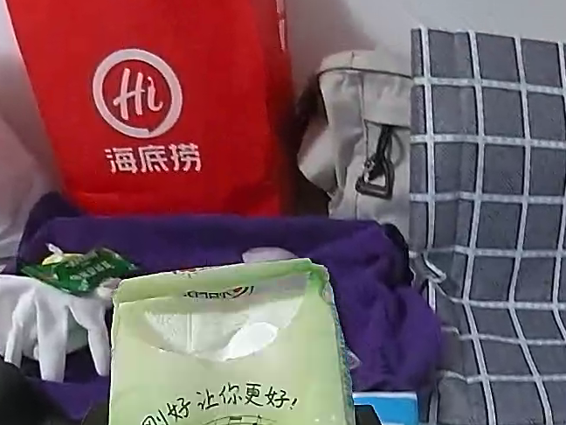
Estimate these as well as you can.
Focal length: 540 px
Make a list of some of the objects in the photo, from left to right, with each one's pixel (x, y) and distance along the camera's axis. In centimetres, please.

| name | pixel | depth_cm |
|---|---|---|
| green snack packet | [73, 274] | 41.8 |
| beige backpack | [355, 147] | 46.1 |

